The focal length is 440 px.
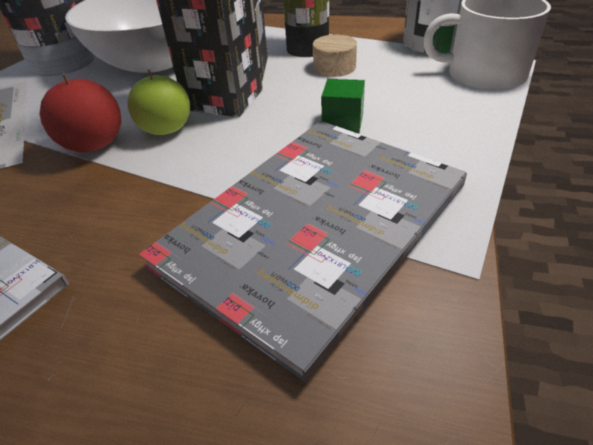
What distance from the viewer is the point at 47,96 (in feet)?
1.351

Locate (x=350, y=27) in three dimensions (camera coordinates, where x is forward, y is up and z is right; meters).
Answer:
(0.670, 0.299, 0.082)

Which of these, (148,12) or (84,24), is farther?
(148,12)

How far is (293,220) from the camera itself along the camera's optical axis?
1.112ft

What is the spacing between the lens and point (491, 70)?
1.599 ft

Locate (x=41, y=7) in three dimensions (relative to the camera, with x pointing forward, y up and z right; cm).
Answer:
(54.3, 26.6, -31.5)

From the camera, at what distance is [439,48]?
56.1cm

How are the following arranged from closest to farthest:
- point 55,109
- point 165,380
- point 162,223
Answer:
point 165,380 < point 162,223 < point 55,109

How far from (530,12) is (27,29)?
1.999ft

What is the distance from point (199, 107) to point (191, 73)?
0.129ft

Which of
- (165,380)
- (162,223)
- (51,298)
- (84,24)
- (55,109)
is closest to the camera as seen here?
(165,380)

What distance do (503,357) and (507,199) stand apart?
1.134 metres

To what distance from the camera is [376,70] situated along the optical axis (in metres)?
0.553

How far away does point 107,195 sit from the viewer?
1.311 feet

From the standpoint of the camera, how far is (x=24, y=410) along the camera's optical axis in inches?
10.07

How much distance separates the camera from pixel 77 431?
9.65 inches

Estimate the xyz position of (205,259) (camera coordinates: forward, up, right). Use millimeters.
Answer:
(314, -27, -65)

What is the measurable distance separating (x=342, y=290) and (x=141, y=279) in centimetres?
14.9

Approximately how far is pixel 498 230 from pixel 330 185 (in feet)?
3.187

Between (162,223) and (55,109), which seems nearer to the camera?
(162,223)

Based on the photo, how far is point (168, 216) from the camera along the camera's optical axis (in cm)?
37.4

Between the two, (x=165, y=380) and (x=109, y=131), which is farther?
(x=109, y=131)

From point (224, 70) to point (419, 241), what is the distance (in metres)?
0.267
